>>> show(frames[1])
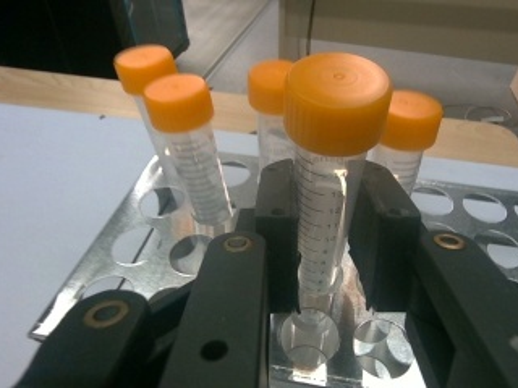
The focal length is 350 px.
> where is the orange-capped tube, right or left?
right
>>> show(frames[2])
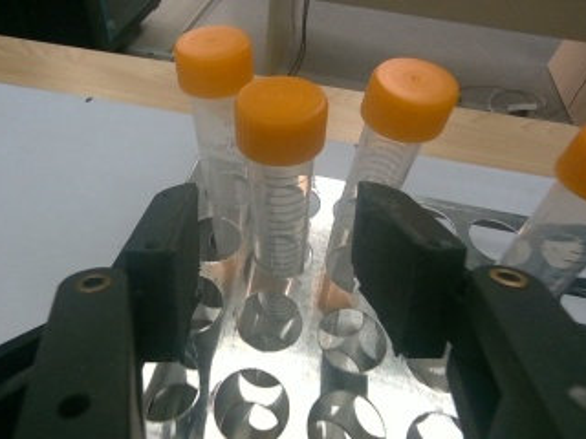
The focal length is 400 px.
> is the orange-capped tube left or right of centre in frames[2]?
right
